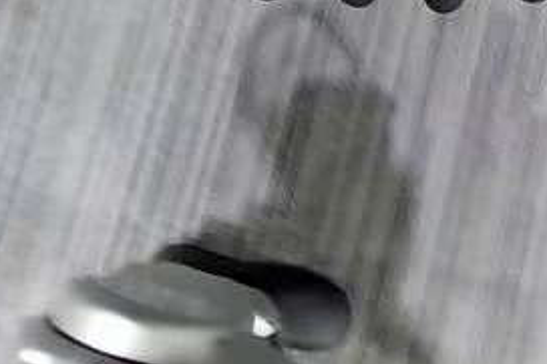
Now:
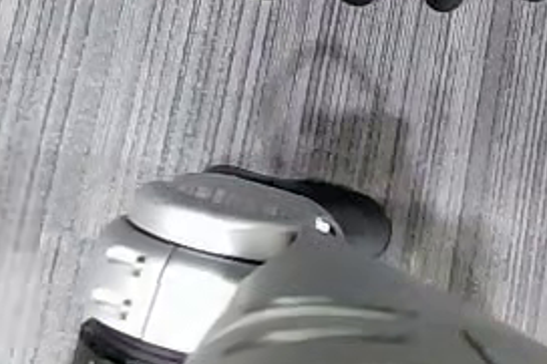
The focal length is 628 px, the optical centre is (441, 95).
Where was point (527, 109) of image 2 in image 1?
[503, 197]
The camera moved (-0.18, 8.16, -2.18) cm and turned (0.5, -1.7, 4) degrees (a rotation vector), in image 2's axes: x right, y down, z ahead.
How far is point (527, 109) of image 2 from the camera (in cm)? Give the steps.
Match in image 1: (503, 197)
Lens distortion: small
With the camera's turn undone = (503, 197) rotated by (-0.5, 1.7, -4) degrees = (529, 198)
Parallax in y = 198 - 109 = 89 px
Pixels from centre = 198 - 95 = 103 px
Depth = (focal length × move down - pixels from centre × move ahead) / parallax = (628 × 8.16 - 103 × (-2.18)) / 89 = (5124.48 - (-224.54)) / 89 = 5349.02 / 89 = 60.1 cm
